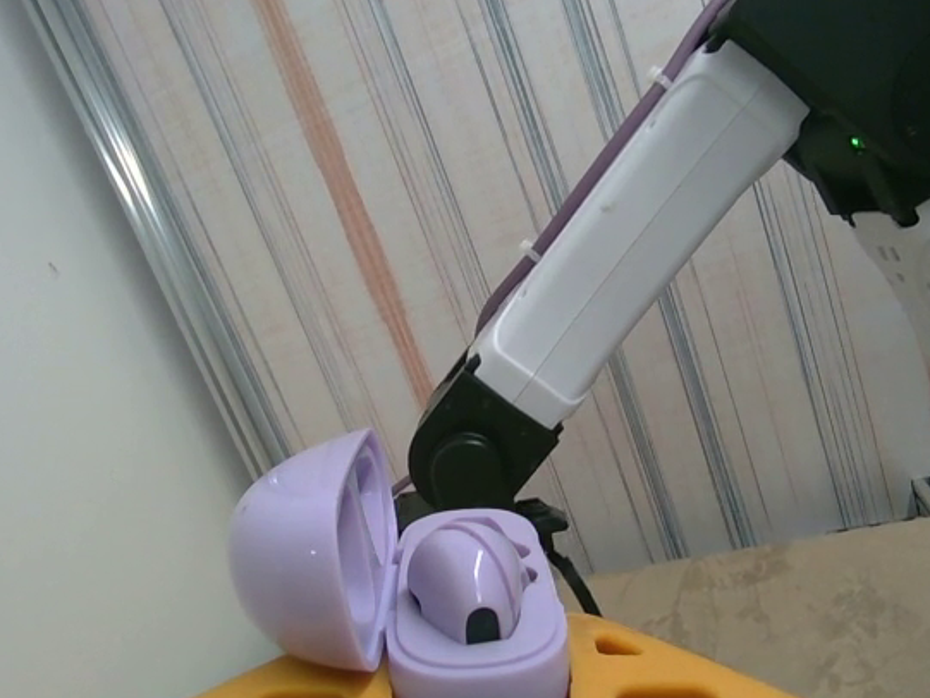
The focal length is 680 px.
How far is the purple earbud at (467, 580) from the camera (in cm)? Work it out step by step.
Physical size ≈ 1.4 cm
Opposite edges: (467, 520), (467, 643)
Size in pixels = 643 − 520 = 123 px
Depth = focal length × physical size / size in pixels = 680 × 1.4 / 123 = 7.7 cm
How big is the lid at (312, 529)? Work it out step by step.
Physical size ≈ 2.5 cm
Opposite edges: (312, 447), (312, 661)
Size in pixels = 661 − 447 = 214 px
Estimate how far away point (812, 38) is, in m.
0.27
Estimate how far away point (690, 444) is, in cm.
74.1
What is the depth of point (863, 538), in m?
0.63
